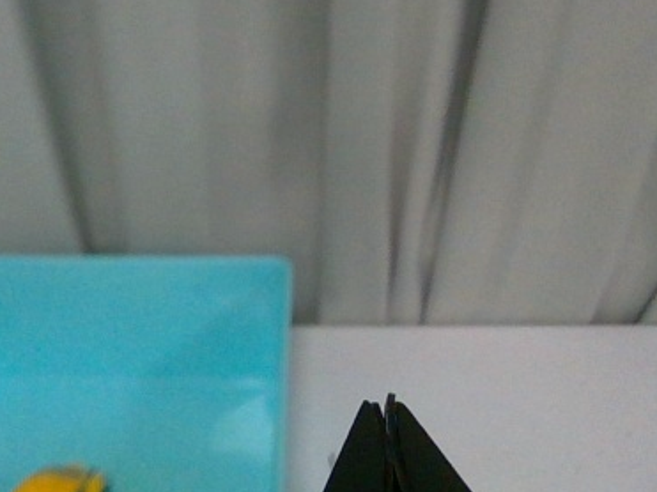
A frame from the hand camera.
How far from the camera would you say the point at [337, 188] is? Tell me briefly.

18.7 inches from the camera.

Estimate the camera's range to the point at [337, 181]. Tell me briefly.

It's roughly 18.6 inches from the lens.

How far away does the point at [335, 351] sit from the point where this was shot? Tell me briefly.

About 21.2 inches from the camera.

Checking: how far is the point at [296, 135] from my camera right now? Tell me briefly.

It's about 18.6 inches away.

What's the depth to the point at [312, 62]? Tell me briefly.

Somewhere near 17.6 inches.

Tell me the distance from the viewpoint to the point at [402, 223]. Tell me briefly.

19.8 inches.

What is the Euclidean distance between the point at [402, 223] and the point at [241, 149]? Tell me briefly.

Close to 4.9 inches.

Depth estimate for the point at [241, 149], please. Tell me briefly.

Roughly 18.5 inches from the viewpoint.

